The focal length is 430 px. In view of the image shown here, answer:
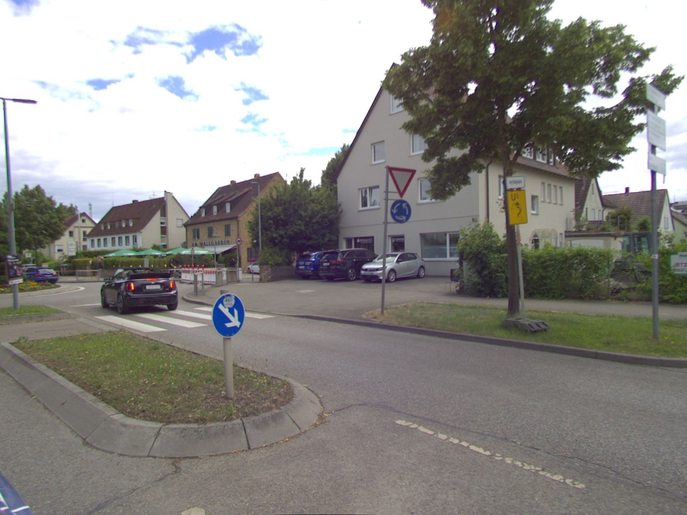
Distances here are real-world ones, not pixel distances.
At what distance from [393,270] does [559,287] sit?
8905 mm

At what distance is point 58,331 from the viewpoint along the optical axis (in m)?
9.23

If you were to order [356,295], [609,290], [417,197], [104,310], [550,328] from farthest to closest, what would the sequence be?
[417,197] → [356,295] → [104,310] → [609,290] → [550,328]

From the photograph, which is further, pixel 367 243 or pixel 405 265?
pixel 367 243

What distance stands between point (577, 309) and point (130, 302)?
12.1m

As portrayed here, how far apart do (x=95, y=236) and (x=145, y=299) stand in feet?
233

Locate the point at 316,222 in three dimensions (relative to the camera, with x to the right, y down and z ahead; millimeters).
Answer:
(-1718, -2131, 27185)

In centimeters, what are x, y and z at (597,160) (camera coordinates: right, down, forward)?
(535, -200, 927)

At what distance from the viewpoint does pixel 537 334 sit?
25.1 feet

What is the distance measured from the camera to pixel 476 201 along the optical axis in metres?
22.3

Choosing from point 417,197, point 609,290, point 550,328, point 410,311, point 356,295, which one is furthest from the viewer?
point 417,197

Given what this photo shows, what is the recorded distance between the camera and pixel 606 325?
8.13 m

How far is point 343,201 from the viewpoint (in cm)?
2912

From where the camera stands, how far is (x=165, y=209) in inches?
2613

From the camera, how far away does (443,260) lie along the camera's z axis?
23.8 m

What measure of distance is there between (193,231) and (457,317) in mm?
54330

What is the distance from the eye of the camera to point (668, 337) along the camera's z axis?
6951 mm

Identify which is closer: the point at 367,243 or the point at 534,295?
the point at 534,295

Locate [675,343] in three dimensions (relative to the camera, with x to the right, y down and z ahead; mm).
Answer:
(5002, 1264, 6696)

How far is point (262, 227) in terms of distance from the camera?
2734cm

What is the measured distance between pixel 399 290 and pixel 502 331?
8.82 meters

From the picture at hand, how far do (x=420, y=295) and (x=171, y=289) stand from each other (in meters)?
8.13

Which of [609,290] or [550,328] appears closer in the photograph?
[550,328]
